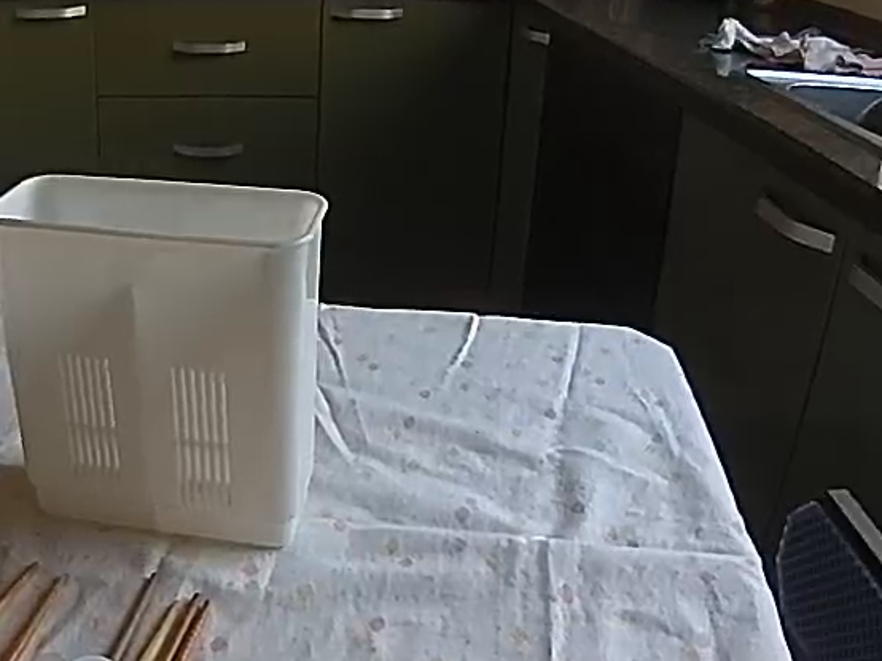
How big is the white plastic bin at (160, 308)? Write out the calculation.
True span ≈ 16.4 cm
Edges: (137, 527), (156, 182)
Apparent span = √((156 − 137)² + (527 − 182)²) = 346 px
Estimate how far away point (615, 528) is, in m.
0.47
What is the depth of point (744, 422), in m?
1.01
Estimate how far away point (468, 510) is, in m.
0.47
